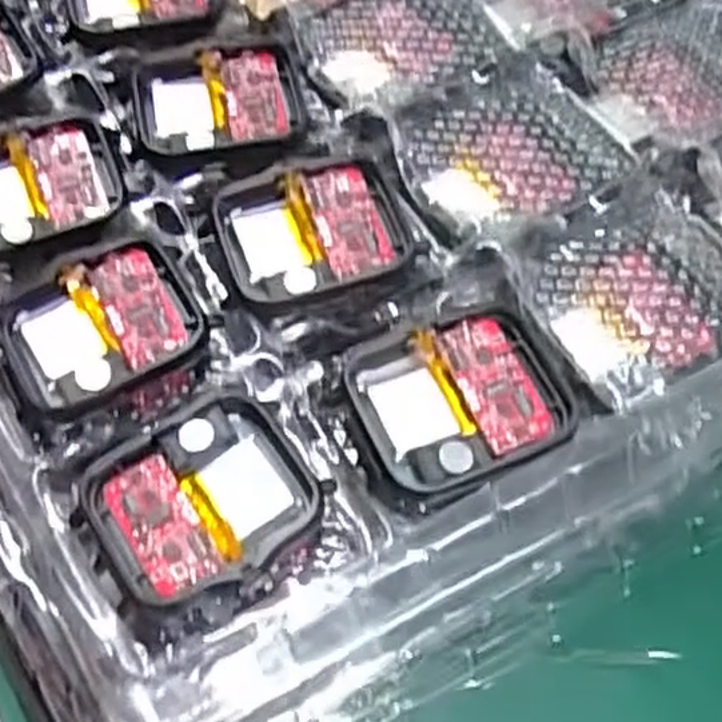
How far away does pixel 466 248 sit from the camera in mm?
226

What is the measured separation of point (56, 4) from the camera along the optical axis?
26.7cm

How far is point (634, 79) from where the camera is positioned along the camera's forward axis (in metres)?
0.26

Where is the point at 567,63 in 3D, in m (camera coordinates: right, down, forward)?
(0.054, -0.079, 0.262)

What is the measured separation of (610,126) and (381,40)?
0.220 feet

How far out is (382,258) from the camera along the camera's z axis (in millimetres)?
221

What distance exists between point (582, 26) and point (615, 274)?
0.269ft

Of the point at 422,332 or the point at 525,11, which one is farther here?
the point at 525,11

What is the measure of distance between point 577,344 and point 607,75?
8.5cm

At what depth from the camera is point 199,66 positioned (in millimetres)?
252

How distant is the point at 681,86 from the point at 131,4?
0.15 meters

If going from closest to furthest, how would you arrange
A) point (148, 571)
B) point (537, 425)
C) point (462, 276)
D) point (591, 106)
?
1. point (148, 571)
2. point (537, 425)
3. point (462, 276)
4. point (591, 106)

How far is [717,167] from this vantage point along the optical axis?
0.24m

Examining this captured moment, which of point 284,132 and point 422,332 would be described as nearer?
point 422,332

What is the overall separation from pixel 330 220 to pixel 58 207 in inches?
2.65

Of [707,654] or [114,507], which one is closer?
[114,507]

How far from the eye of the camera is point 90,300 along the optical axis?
21.1 centimetres

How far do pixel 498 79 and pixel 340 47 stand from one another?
0.04 meters

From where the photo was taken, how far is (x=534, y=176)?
0.24 meters

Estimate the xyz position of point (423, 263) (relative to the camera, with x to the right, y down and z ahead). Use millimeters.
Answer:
(14, -23, 224)

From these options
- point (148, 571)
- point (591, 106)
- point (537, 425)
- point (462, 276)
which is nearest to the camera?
point (148, 571)

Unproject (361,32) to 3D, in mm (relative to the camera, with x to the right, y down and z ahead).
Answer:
(-1, -92, 272)

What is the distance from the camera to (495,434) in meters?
0.20
